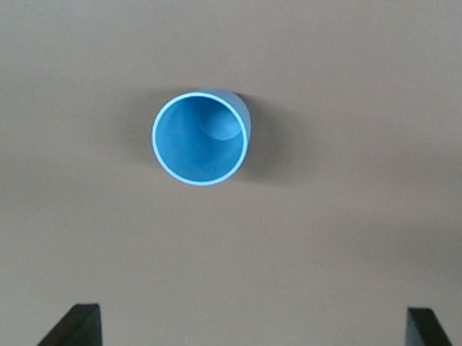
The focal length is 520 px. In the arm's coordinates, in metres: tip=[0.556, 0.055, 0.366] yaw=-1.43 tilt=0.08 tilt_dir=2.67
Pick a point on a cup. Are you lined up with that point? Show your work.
Cup: pixel (201, 130)
Where the gripper would land: (295, 123)
Error right in the image ≈ -0.096 m
Error up in the image ≈ -0.006 m
Image right, in the arm's axes = (cos(yaw), sin(yaw)) = (cos(-1.43), sin(-1.43)) = (0.140, -0.990)
Image up, in the arm's axes = (-sin(yaw), cos(yaw)) = (0.990, 0.140)
Move = error right × image right + error up × image up = -0.096 × (0.140, -0.990) + (-0.006) × (0.990, 0.140) = (-0.019, 0.094) m
New position = tip + move = (0.556, 0.055) + (-0.019, 0.094) = (0.537, 0.149) m
Distance to move = √((-0.019)² + 0.094²) = 0.096 m
Lined up (within 0.02 m)? 0.096 ≥ 0.02, so no
